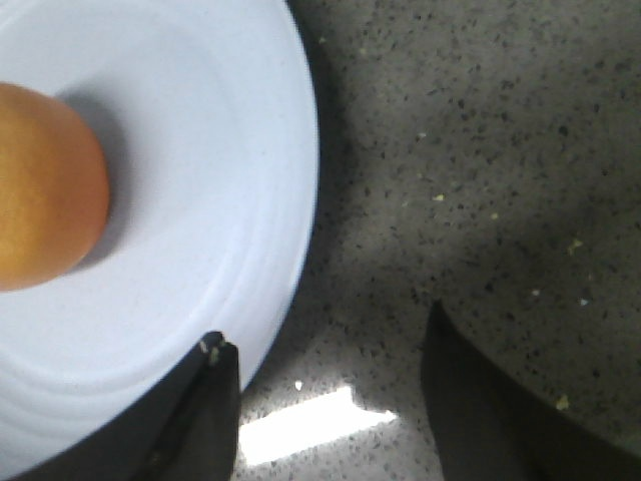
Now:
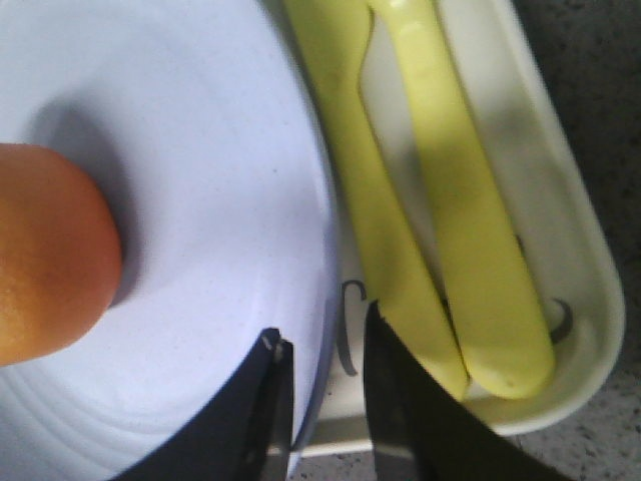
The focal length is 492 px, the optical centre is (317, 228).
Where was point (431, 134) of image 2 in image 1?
out of view
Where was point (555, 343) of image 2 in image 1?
out of view
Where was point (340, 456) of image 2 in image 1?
out of view
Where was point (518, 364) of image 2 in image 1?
out of view
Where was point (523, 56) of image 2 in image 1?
out of view
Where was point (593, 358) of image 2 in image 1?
out of view
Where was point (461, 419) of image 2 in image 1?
on the gripper
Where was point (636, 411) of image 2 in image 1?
out of view
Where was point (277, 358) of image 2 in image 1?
on the gripper
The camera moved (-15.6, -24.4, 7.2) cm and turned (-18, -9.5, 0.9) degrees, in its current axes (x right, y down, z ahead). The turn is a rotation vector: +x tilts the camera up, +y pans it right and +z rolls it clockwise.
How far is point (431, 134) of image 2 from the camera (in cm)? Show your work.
Same point in image 1: out of view, so can't triangulate
Estimated depth: about 12.4 cm
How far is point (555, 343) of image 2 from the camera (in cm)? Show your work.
Same point in image 1: out of view, so can't triangulate
Estimated depth: about 12.1 cm
